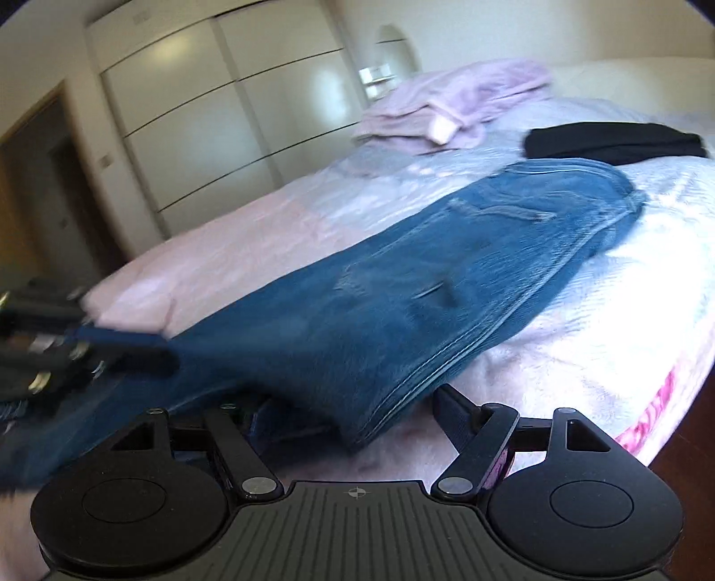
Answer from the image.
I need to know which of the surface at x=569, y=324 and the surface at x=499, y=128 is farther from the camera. surface at x=499, y=128
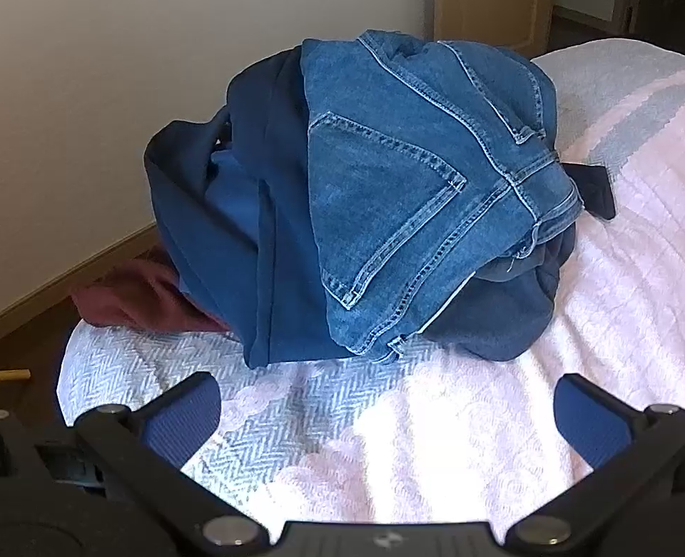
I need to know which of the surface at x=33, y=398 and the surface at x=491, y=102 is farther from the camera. surface at x=33, y=398
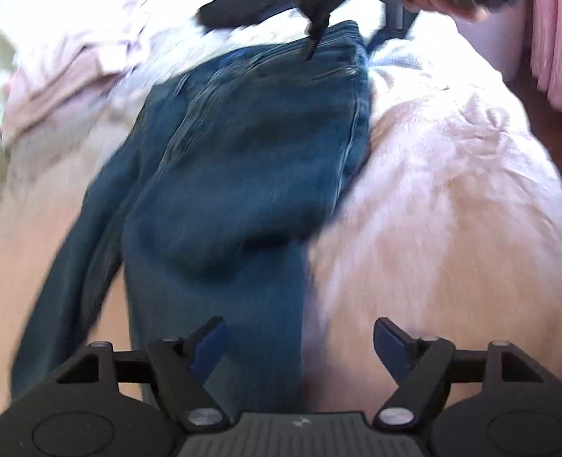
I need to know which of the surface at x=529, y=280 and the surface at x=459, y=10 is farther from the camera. surface at x=459, y=10
